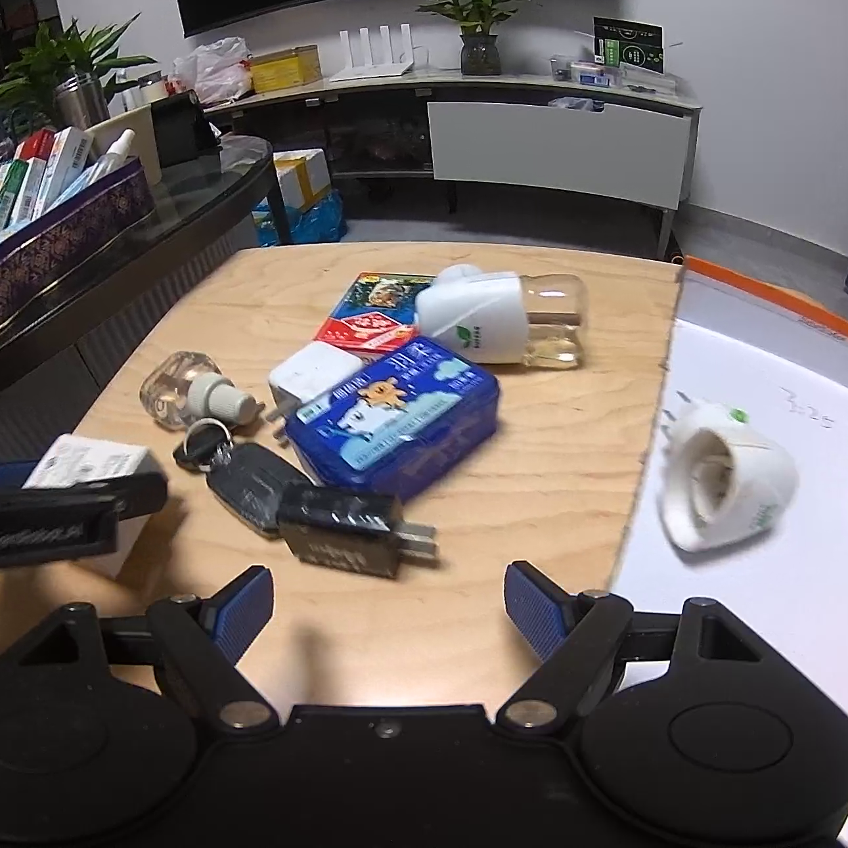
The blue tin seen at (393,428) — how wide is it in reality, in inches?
2.4 in
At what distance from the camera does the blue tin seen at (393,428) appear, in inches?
7.9 in
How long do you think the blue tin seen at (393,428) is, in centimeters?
8.8 cm
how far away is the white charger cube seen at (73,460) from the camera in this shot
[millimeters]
201 mm
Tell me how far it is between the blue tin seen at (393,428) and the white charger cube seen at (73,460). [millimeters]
155 mm
